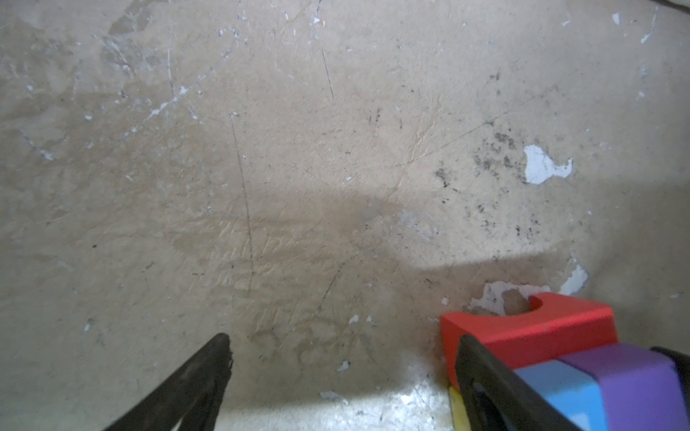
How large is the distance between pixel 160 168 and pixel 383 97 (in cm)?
11.5

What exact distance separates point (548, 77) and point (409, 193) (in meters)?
0.110

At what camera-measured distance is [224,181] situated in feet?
0.378

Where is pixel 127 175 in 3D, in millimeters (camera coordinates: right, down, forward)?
(-99, -16, 111)

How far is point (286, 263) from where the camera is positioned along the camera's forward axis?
114mm

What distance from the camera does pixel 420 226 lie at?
0.123 metres

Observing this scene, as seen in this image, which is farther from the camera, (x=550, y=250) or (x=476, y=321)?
(x=550, y=250)

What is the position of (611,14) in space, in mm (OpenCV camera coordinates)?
(170, -117, 153)

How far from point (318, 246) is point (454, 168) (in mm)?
81

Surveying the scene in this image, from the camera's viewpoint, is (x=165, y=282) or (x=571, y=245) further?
(x=571, y=245)

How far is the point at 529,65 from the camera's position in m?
0.142

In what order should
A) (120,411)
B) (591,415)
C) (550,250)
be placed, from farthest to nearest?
1. (550,250)
2. (120,411)
3. (591,415)

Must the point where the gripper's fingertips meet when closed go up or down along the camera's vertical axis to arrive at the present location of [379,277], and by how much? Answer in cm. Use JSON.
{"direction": "up", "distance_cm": 2.1}

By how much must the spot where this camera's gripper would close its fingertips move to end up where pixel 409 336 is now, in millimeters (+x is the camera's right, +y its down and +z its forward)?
(33, 5, 22)

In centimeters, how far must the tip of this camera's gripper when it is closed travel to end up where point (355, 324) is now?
2.1

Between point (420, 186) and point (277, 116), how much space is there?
0.080m

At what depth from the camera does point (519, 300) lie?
0.125 metres

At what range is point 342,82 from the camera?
0.127 metres

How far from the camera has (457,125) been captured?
13.2cm

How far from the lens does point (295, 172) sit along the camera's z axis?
119 millimetres

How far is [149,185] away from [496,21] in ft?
0.672

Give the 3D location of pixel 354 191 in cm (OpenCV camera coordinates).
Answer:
(0.6, -1.0, 12.1)

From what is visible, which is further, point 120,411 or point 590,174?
point 590,174

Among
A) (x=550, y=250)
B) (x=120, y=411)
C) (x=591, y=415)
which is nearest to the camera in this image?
(x=591, y=415)

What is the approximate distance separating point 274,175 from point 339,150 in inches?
1.36

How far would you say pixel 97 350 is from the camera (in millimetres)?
102

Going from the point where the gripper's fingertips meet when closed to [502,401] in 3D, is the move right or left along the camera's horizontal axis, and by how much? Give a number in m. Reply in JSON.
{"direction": "right", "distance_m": 0.047}
